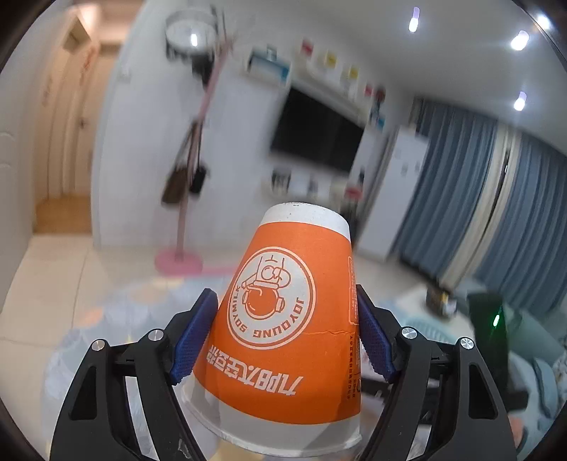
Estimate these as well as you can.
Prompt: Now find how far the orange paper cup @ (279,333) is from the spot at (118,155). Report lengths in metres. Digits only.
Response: 1.574

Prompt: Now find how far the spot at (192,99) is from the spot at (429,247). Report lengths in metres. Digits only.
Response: 2.983

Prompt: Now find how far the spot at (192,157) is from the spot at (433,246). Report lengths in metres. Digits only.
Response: 2.804

